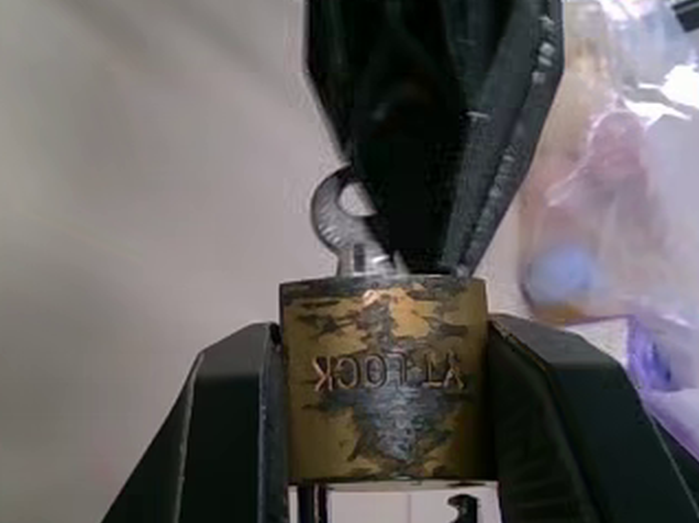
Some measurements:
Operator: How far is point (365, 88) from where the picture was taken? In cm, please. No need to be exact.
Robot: ~10 cm
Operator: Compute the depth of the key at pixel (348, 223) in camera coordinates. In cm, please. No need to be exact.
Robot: ~11 cm
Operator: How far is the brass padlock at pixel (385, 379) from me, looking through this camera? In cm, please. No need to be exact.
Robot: ~9 cm
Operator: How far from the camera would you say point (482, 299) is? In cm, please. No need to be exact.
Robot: ~10 cm
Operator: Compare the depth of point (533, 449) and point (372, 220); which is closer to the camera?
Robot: point (533, 449)
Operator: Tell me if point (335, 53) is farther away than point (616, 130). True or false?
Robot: false
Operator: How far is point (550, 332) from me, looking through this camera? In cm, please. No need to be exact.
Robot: ~10 cm
